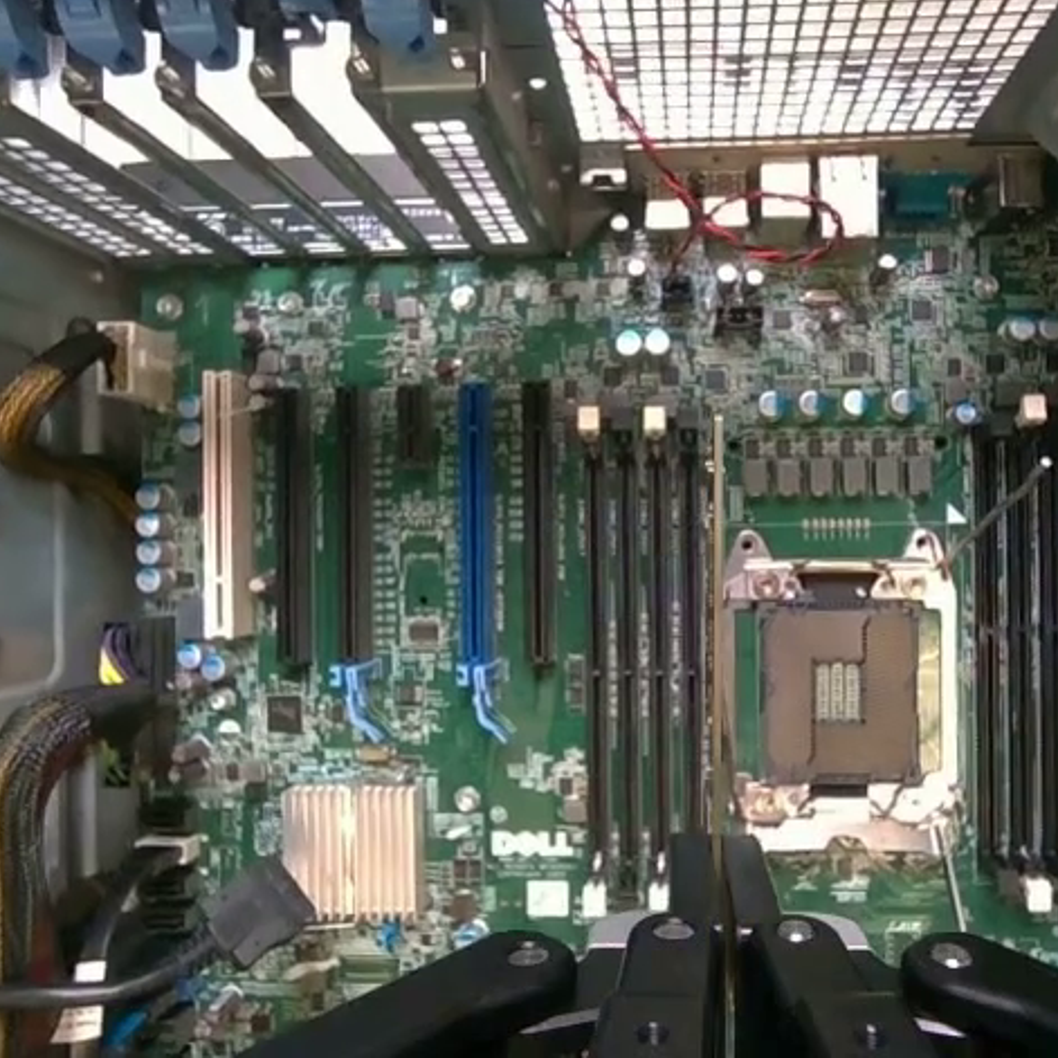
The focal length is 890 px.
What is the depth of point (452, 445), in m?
0.294
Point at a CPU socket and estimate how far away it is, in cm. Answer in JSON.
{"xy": [838, 688], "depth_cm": 28.7}
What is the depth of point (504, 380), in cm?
29.4
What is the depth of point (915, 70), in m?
0.218
